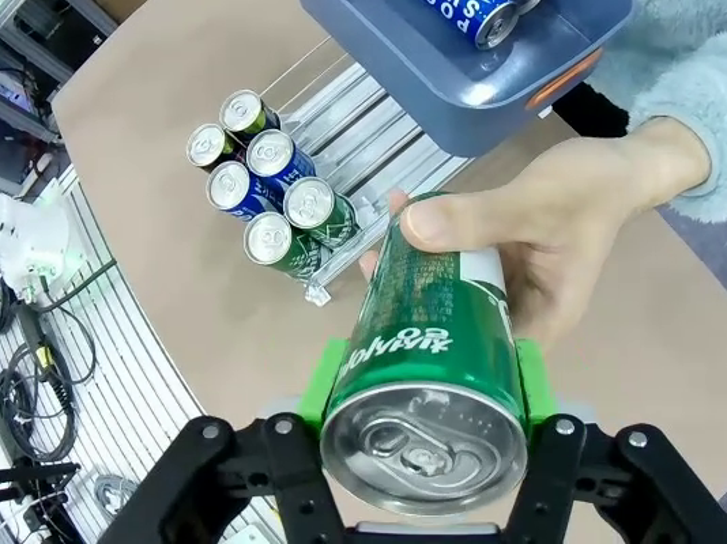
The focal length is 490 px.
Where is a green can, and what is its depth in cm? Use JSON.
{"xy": [424, 429], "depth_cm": 10.3}
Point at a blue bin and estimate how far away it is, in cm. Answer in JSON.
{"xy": [580, 14], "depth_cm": 39.2}
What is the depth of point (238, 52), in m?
0.685
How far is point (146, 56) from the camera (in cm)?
71.7
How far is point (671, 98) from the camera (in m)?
0.261
